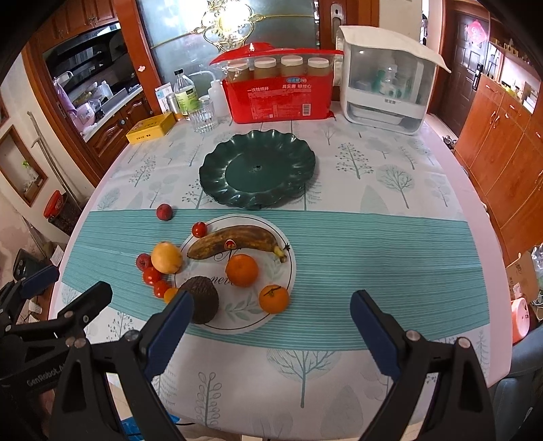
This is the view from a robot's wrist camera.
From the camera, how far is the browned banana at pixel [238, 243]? Approximately 31.1 centimetres.
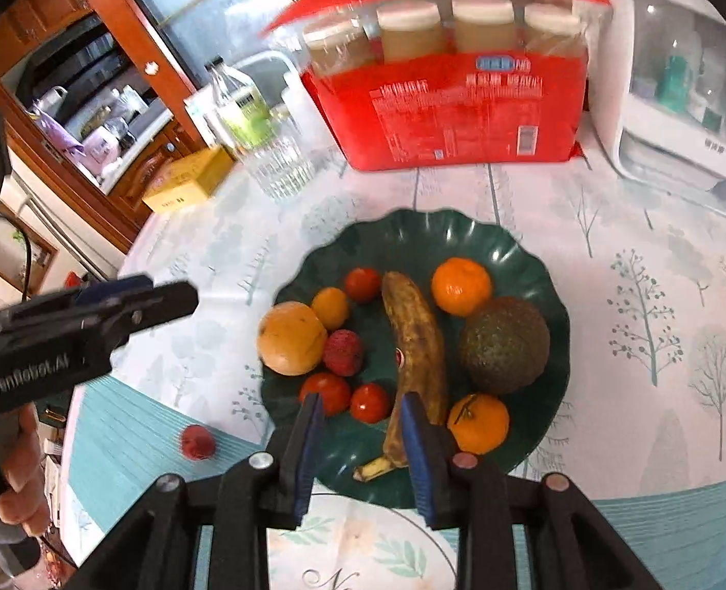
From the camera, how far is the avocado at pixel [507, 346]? Approximately 16.2 centimetres.
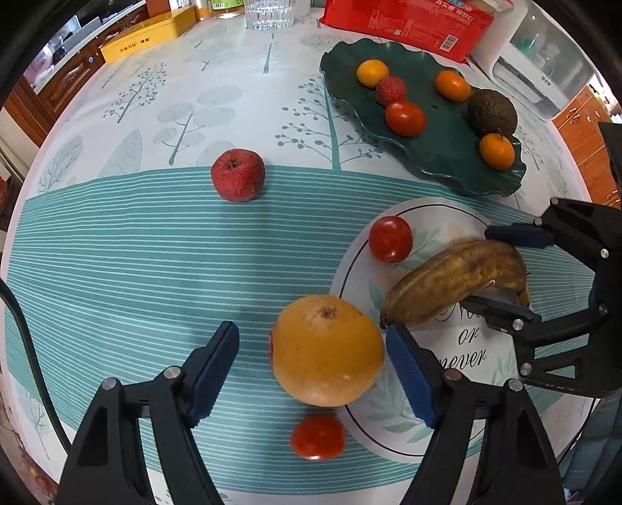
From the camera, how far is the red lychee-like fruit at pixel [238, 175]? Approximately 12.3 centimetres.
